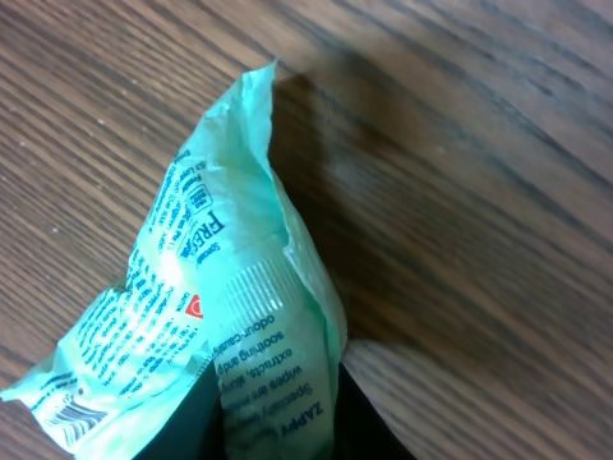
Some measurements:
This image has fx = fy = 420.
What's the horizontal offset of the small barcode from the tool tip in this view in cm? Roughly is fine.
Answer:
Estimate: 6cm left.
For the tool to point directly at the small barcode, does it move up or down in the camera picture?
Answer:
The gripper should go down.
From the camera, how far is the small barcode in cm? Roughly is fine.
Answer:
It's 11cm away.
